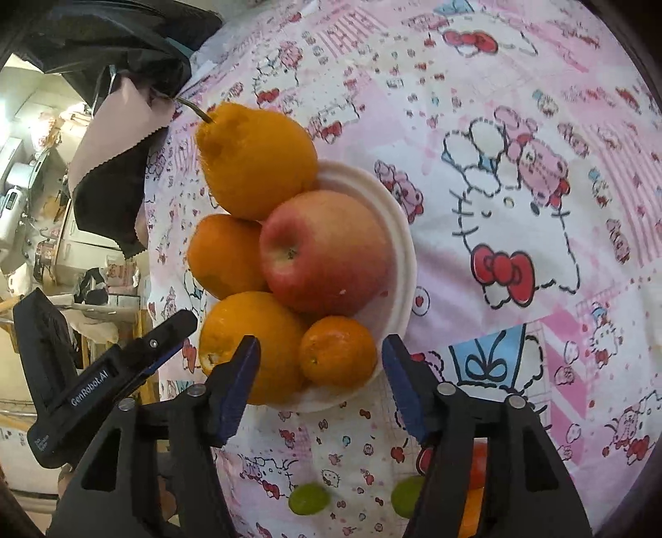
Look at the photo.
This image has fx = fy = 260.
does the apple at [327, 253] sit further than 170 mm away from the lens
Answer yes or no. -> no
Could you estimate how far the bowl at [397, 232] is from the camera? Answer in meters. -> 0.151 m
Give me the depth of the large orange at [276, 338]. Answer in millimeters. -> 146 mm
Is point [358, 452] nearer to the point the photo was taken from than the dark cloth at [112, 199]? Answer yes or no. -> yes
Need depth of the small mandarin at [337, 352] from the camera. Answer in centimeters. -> 12.9 cm
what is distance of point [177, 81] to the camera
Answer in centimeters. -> 45.2 cm
